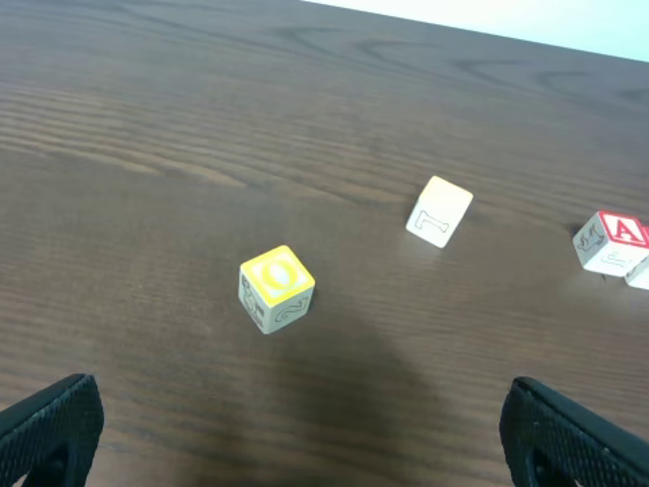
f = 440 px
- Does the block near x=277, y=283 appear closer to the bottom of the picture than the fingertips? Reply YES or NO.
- NO.
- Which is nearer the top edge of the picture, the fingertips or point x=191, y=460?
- The fingertips are closer to the top edge than point x=191, y=460.
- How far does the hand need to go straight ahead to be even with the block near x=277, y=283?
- 124 millimeters or so.
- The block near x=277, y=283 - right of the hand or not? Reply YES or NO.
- NO.
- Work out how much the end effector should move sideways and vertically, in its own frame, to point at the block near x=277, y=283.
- It's 10 millimeters to the left and 46 millimeters down.
